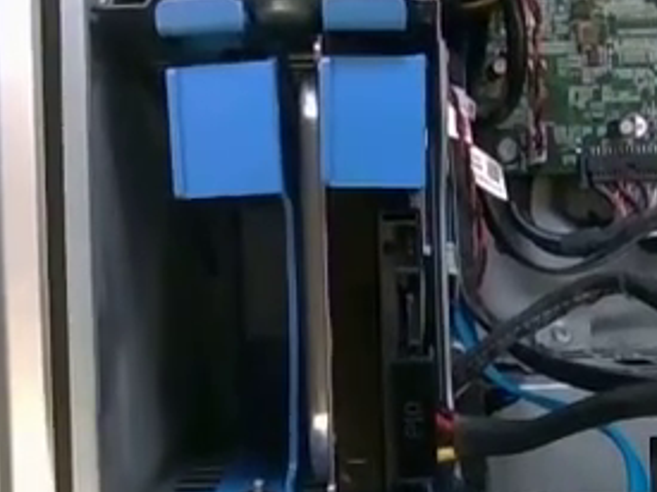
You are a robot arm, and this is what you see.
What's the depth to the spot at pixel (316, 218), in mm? 196mm
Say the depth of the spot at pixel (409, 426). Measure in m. 0.188m
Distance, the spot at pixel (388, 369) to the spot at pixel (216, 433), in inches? 5.1in
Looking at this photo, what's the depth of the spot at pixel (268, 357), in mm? 328mm
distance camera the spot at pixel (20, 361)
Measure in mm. 340mm
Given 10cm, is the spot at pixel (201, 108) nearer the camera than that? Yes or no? no
